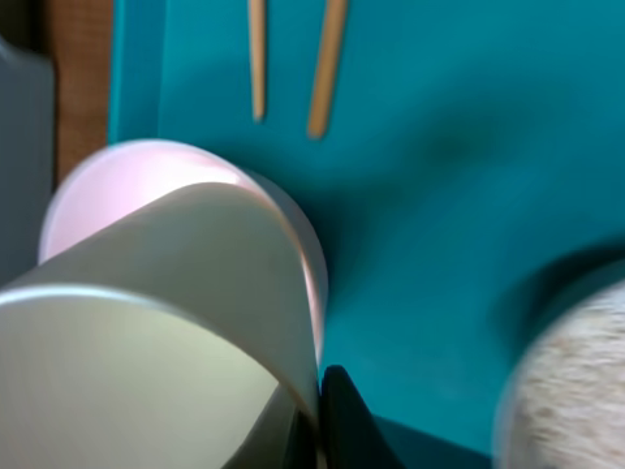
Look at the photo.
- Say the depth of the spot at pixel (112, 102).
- 18.5 centimeters
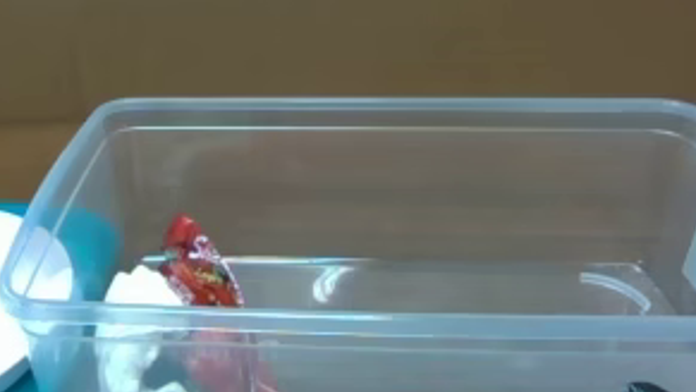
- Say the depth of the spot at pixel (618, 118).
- 41.9 centimeters
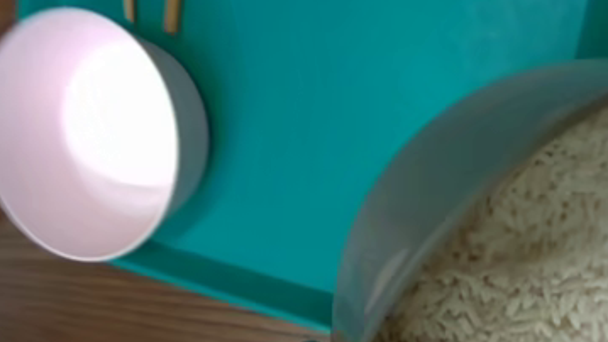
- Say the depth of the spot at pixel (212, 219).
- 29.8 centimeters
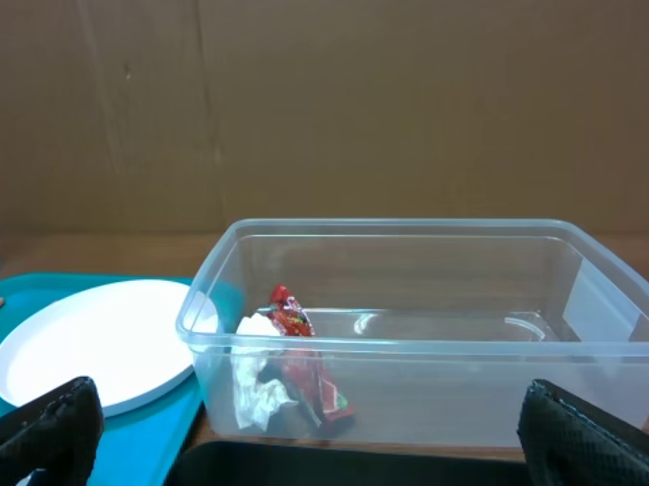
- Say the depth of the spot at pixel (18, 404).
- 31.4 centimeters
